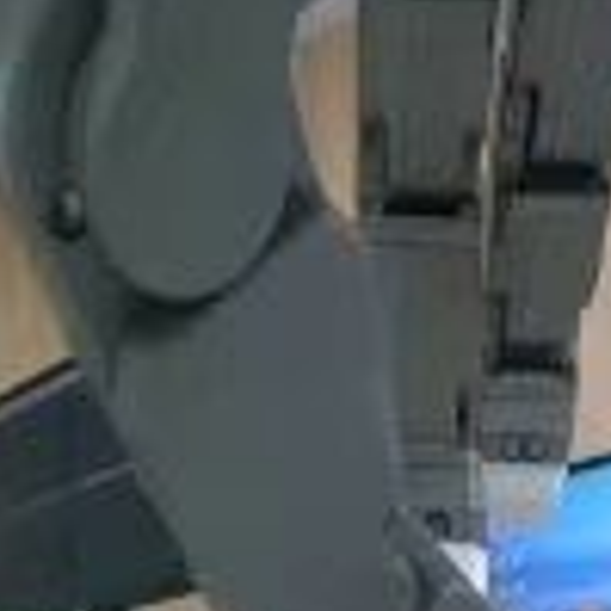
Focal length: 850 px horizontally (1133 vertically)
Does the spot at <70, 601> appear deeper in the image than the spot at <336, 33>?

no

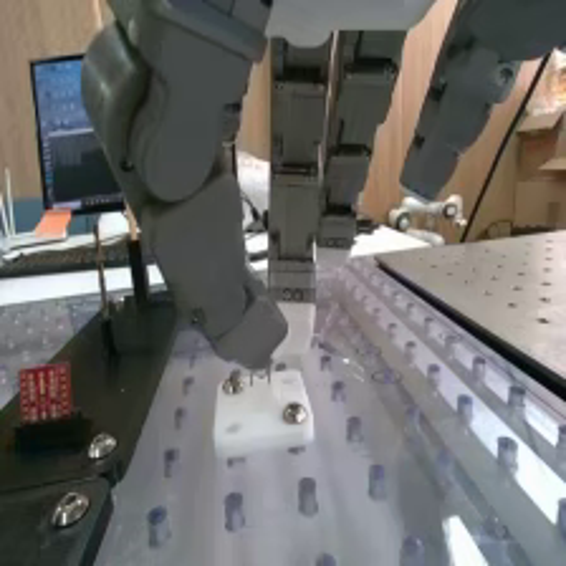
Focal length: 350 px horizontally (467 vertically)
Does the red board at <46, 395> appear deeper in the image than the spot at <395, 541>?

yes

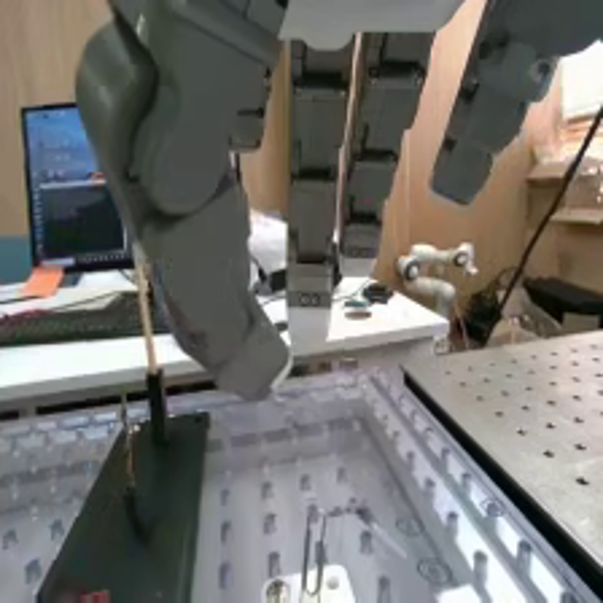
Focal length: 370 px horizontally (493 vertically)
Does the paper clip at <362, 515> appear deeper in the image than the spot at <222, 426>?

no

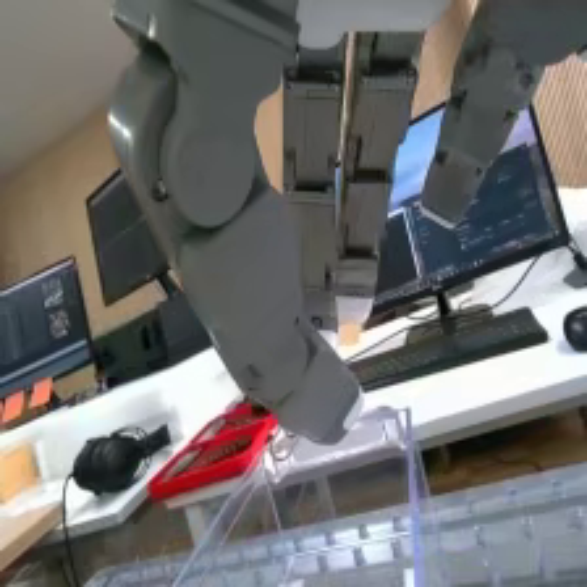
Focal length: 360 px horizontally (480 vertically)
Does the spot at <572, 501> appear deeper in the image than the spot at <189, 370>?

no

